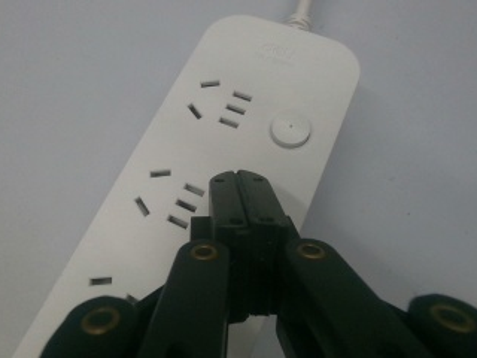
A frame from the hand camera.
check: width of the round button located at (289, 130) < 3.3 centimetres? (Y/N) Y
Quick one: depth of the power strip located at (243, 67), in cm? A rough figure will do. Around 13 centimetres.
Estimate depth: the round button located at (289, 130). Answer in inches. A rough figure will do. Close to 5 inches.
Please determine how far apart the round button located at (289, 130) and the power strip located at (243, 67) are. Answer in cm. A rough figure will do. Somewhere around 3 centimetres.
